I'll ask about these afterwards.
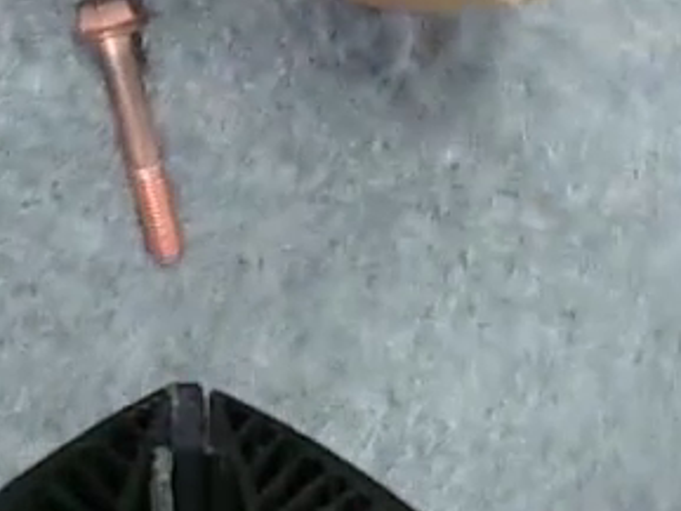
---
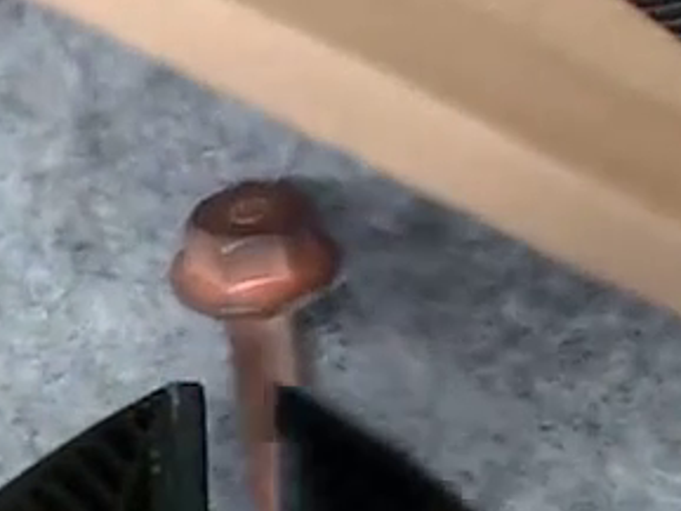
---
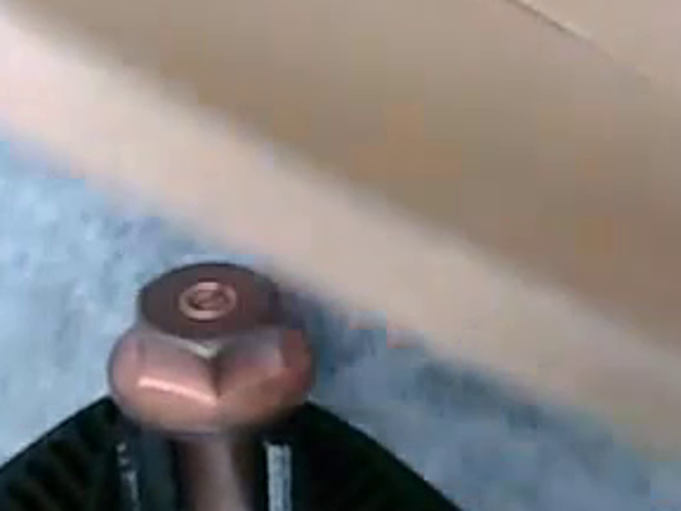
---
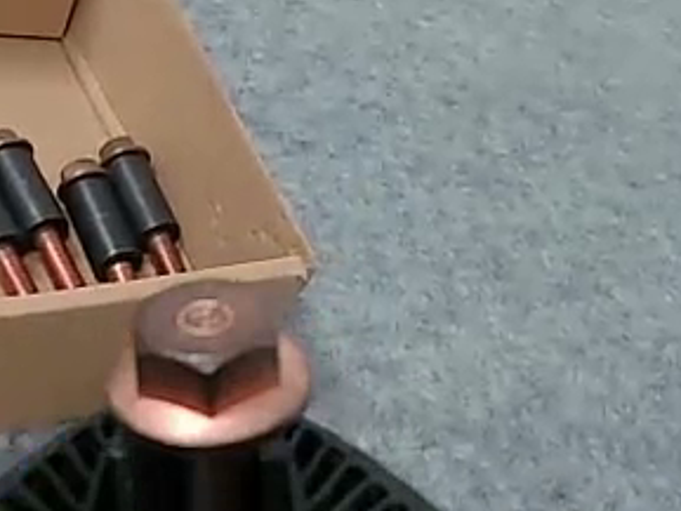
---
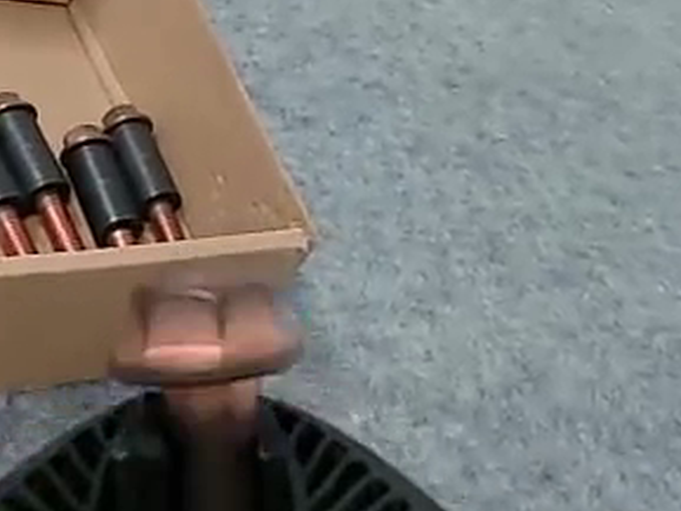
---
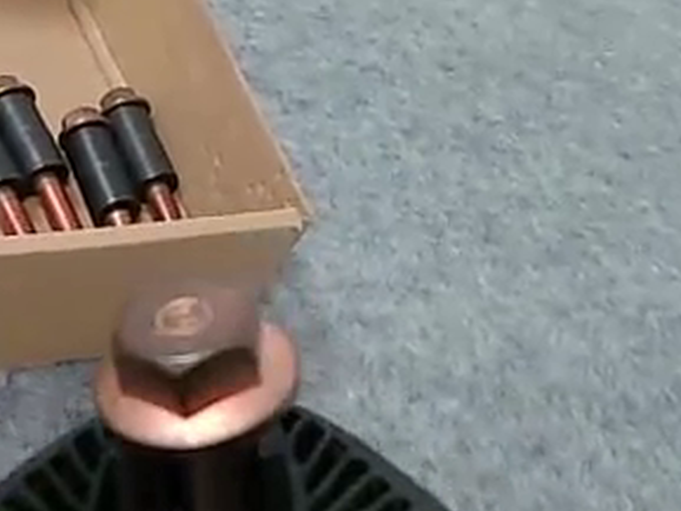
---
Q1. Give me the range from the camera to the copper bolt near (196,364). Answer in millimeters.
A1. 113mm

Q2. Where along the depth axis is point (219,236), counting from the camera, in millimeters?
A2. 310mm

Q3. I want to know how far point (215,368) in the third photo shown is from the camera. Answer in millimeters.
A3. 110mm

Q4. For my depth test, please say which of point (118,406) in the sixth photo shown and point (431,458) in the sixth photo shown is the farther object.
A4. point (431,458) in the sixth photo shown

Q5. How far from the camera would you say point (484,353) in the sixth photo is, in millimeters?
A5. 417mm

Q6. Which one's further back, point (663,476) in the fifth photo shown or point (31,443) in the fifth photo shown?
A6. point (663,476) in the fifth photo shown

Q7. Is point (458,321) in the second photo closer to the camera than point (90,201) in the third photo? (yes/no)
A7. no

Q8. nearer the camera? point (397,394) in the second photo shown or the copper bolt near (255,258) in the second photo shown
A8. the copper bolt near (255,258) in the second photo shown

